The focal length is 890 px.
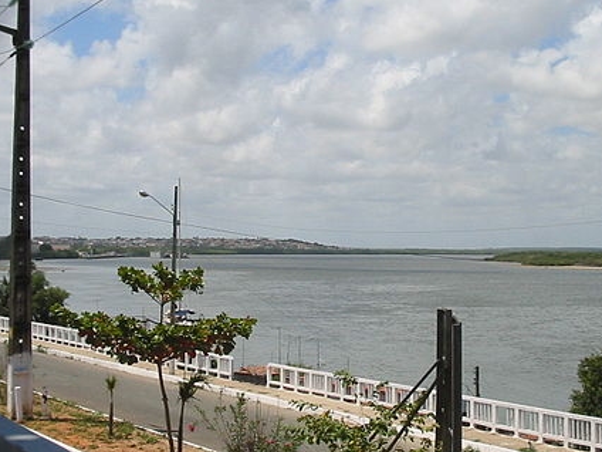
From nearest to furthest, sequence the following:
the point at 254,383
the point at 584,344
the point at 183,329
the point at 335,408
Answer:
the point at 183,329 → the point at 335,408 → the point at 254,383 → the point at 584,344

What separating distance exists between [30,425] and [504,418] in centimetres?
1001

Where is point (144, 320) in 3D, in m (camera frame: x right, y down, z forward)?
(-2.79, 1.69, 16.10)

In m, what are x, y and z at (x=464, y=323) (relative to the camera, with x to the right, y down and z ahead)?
(13.58, 8.06, 73.25)

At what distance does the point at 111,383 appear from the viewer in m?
16.6

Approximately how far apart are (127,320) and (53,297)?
50126mm

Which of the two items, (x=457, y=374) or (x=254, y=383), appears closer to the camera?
(x=457, y=374)

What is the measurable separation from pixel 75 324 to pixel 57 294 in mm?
50971

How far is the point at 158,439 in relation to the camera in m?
17.5

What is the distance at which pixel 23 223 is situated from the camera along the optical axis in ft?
58.0

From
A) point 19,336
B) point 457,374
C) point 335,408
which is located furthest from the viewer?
point 335,408

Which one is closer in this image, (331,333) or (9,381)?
(9,381)

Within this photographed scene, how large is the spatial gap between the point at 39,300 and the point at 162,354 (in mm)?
49696

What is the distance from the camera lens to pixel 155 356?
15.2 meters

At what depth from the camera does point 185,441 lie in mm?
17815

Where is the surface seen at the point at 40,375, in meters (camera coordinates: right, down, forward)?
(-8.12, 4.69, 28.34)

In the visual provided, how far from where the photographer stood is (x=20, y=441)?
2982mm

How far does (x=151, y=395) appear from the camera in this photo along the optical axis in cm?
2483

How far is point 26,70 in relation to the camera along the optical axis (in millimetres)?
18001

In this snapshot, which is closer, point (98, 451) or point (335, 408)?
point (98, 451)

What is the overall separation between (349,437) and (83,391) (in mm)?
15295

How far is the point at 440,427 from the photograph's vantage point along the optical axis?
34.4ft

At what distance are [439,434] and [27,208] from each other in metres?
10.1
